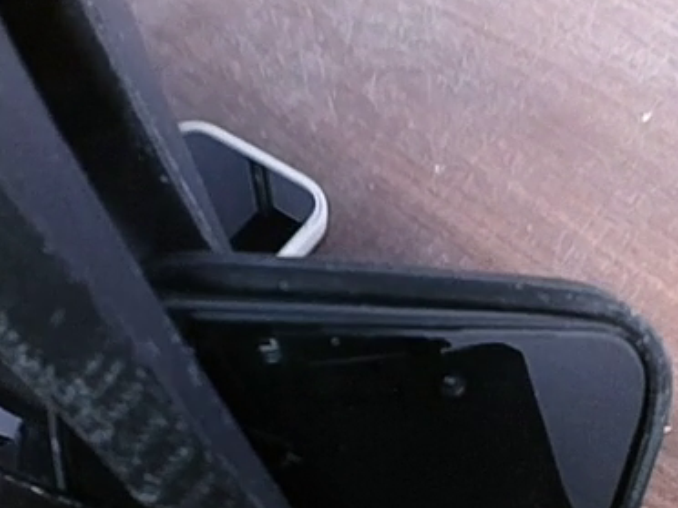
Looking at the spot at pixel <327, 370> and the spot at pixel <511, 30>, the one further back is the spot at pixel <511, 30>.
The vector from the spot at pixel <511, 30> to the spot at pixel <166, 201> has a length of 0.27 m.
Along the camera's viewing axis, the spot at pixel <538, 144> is 0.25 m out.
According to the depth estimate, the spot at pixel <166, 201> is 0.07 m from the camera.
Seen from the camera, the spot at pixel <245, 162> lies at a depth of 0.22 m.
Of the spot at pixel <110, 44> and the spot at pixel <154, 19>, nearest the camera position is the spot at pixel <110, 44>.
